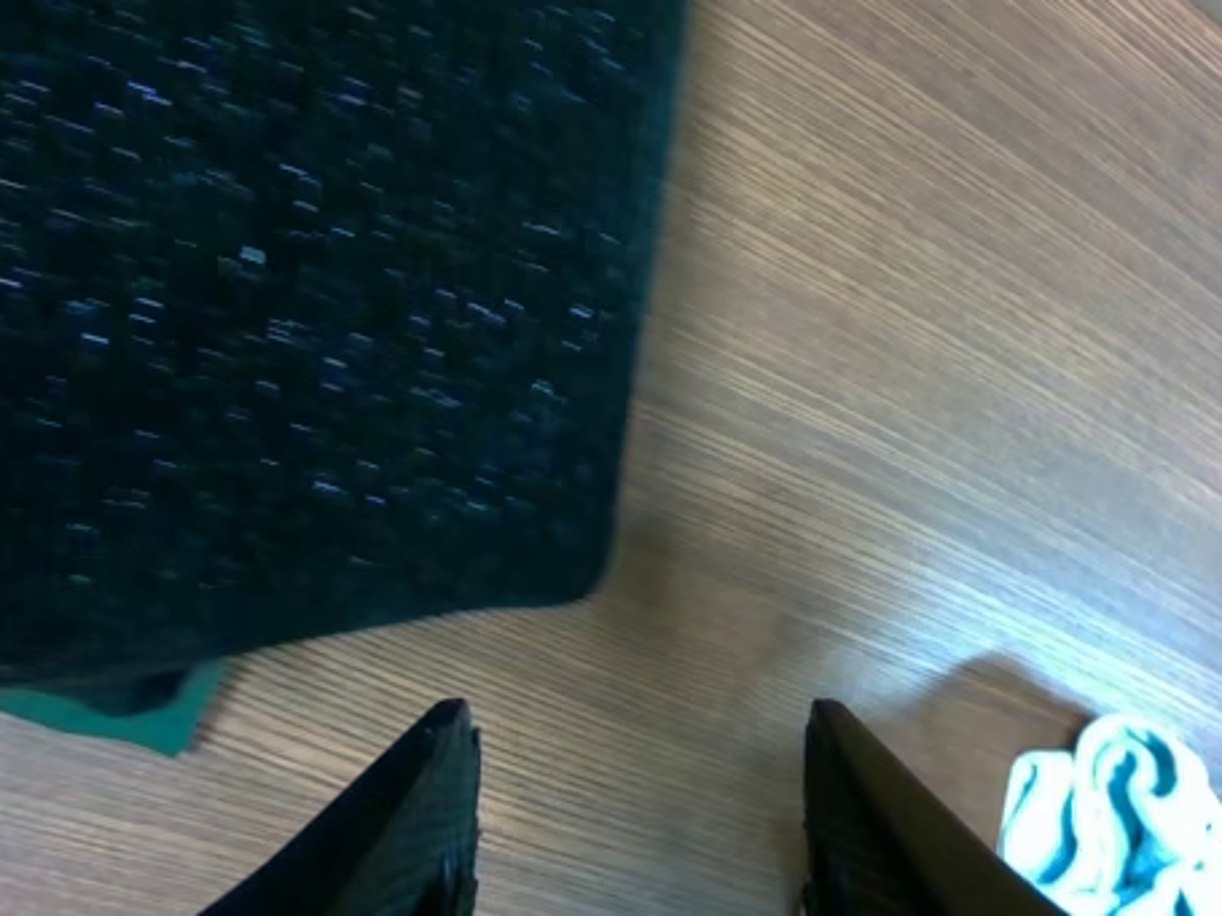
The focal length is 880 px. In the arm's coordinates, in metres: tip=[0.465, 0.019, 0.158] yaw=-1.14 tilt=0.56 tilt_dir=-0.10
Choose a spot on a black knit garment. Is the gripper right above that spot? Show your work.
Black knit garment: pixel (226, 192)
Going straight down, the gripper lands at: (538, 630)
Gap right in the picture: about -0.047 m
Gap up in the picture: about 0.063 m
Picture right, in the arm's axes = (cos(yaw), sin(yaw)) = (cos(-1.14), sin(-1.14)) = (0.418, -0.909)
Picture up, in the arm's axes = (-sin(yaw), cos(yaw)) = (0.909, 0.418)
Move = gap right * picture right + gap up * picture up = -0.047 * (0.418, -0.909) + 0.063 * (0.909, 0.418) = (0.038, 0.069) m
Target = tip + move = (0.465, 0.019) + (0.038, 0.069) = (0.503, 0.088) m
Length of the move = sqrt(0.038^2 + 0.069^2) = 0.079 m
Lined up (within 0.02 m)? 0.079 >= 0.02, so no
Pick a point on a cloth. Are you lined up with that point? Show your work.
Cloth: pixel (1121, 836)
Going straight down, the gripper lands at: (538, 630)
Gap right in the picture: about 0.237 m
Gap up in the picture: about -0.109 m
Picture right, in the arm's axes = (cos(yaw), sin(yaw)) = (cos(-1.14), sin(-1.14)) = (0.418, -0.909)
Picture up, in the arm's axes = (-sin(yaw), cos(yaw)) = (0.909, 0.418)
Move = gap right * picture right + gap up * picture up = 0.237 * (0.418, -0.909) + (-0.109) * (0.909, 0.418) = (0.000, -0.261) m
Target = tip + move = (0.465, 0.019) + (0.000, -0.261) = (0.465, -0.242) m
Length of the move = sqrt(0.000^2 + (-0.261)^2) = 0.261 m
Lined up (within 0.02 m)? 0.261 >= 0.02, so no
